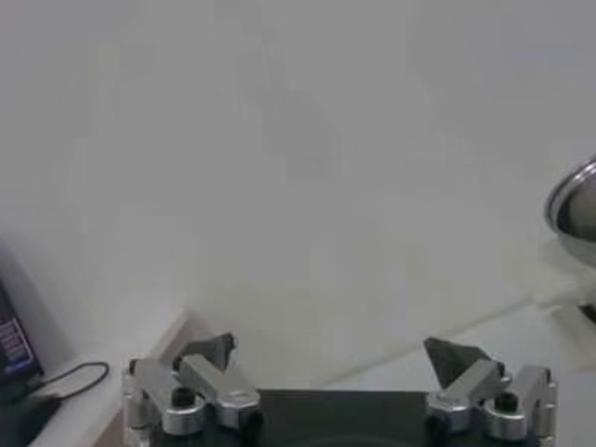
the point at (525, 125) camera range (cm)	64.3
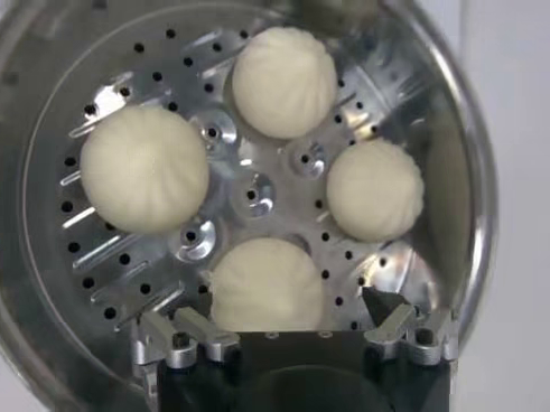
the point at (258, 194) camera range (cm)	25.8
